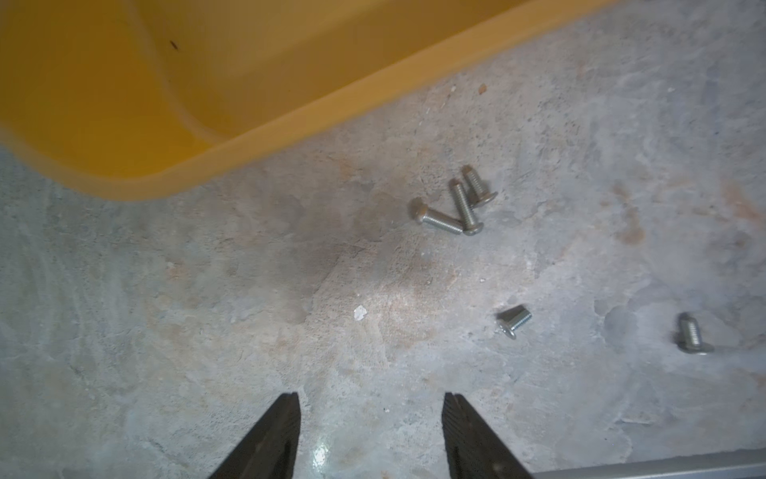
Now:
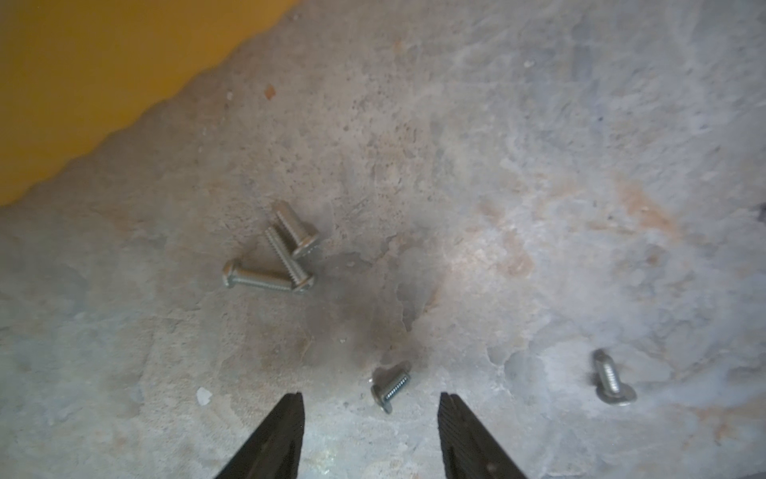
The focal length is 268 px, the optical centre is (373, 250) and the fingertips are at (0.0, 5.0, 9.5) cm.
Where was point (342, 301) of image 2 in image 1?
[491, 248]
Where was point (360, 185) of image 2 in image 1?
[528, 161]
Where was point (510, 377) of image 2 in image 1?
[608, 327]
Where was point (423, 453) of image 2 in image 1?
[522, 386]
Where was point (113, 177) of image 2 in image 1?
[351, 136]
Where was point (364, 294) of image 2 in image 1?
[509, 244]
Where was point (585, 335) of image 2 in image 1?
[675, 299]
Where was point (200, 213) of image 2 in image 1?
[405, 169]
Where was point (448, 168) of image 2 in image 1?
[596, 156]
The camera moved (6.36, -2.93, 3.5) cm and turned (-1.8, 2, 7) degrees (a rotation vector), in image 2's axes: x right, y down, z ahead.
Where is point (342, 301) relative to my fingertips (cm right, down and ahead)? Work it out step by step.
In image 1: (491, 248)
Lens distortion: small
With the camera's turn undone = (491, 248) rotated by (1.8, -2, -7) degrees = (479, 226)
Parallax in x = 479 - 342 = 137 px
Pixels from centre = 479 - 373 = 106 px
Depth = (focal length * move right - pixels from centre * move ahead) / parallax = (268 * 6.36 - 106 * 3.5) / 137 = (1704.48 - 371) / 137 = 1333.48 / 137 = 9.7 cm
Right of the camera = (x - centre x) * depth / focal length = (342 - 373) * 9.7 / 268 = -1.1 cm
Down from the camera = (y - centre y) * depth / focal length = (301 - 250) * 9.7 / 268 = 1.8 cm
From the fingertips = (right, down, depth) - fingertips = (-1.1, 1.8, 9.7) - (0.0, 5.0, 9.5) = (-1.1, -3.2, 0.2) cm
Would the fingertips close on that exact spot? no
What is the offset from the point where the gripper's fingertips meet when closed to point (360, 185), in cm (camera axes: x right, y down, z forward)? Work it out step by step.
In image 1: (528, 161)
Lens distortion: small
With the camera's turn undone = (528, 161) rotated by (1.8, -2, -7) degrees = (505, 136)
Parallax in x = 505 - 360 = 145 px
Pixels from centre = 505 - 373 = 132 px
Depth = (focal length * move right - pixels from centre * move ahead) / parallax = (268 * 6.36 - 132 * 3.5) / 145 = (1704.48 - 462) / 145 = 1242.48 / 145 = 8.6 cm
Right of the camera = (x - centre x) * depth / focal length = (360 - 373) * 8.6 / 268 = -0.4 cm
Down from the camera = (y - centre y) * depth / focal length = (185 - 250) * 8.6 / 268 = -2.1 cm
From the fingertips = (right, down, depth) - fingertips = (-0.4, -2.1, 8.6) - (0.0, 5.0, 9.5) = (-0.4, -7.1, -0.9) cm
Would the fingertips close on that exact spot? no
